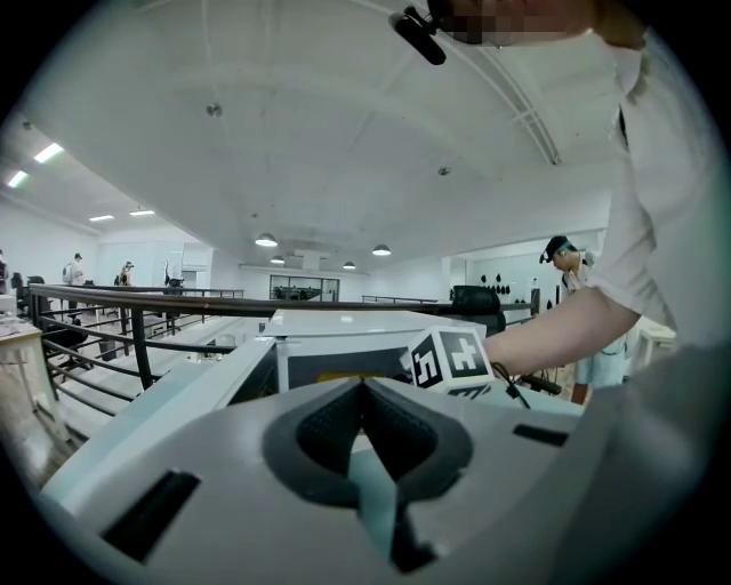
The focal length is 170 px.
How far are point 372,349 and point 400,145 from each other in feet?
11.17

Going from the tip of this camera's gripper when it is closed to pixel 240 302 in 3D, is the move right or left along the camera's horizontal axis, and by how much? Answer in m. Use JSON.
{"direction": "left", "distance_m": 0.552}

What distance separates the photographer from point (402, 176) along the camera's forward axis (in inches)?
122.15

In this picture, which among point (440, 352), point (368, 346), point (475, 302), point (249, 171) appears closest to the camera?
point (440, 352)

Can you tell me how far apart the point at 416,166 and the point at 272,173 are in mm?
2869

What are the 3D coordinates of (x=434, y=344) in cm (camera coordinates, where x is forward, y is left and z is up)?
(16.1, -7.0, -5.2)

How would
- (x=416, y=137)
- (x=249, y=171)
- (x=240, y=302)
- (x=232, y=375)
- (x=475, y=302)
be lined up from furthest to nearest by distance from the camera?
(x=249, y=171) → (x=416, y=137) → (x=475, y=302) → (x=240, y=302) → (x=232, y=375)

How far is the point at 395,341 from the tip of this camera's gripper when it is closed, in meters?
0.19

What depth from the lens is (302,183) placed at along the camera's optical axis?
3.30m

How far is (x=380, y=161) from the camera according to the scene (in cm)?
279.1

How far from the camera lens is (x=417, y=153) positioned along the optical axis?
2.50 metres

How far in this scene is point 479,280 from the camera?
194.56 inches

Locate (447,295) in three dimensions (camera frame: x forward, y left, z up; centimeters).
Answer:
(465.8, -237.3, -9.6)

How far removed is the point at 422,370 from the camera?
17.2 centimetres

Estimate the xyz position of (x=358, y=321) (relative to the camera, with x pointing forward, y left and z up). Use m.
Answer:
(0.374, 0.014, -0.065)

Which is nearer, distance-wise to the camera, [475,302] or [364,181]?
[475,302]

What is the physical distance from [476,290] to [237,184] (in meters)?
4.54

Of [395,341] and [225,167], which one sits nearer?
[395,341]

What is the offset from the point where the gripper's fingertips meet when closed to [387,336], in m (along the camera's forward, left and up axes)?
(0.175, -0.032, -0.022)

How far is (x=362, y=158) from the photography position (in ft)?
8.95

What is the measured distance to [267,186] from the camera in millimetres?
3212

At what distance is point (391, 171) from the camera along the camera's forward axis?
118.82 inches

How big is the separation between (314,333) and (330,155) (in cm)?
357.1

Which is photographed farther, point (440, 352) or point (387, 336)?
point (387, 336)

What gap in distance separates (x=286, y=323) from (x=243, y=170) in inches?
158.13

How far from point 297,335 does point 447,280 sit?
513.1 cm

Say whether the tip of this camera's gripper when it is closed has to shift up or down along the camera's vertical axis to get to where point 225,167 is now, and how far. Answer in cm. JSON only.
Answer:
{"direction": "up", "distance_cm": 241.6}
